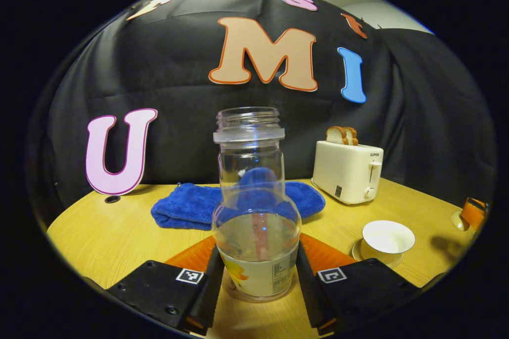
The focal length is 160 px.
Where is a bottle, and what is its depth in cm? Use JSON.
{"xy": [256, 215], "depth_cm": 8.3}
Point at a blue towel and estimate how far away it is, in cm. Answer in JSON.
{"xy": [191, 210], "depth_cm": 26.1}
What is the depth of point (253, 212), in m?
0.084
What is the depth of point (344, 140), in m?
0.364
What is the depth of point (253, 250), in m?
0.079
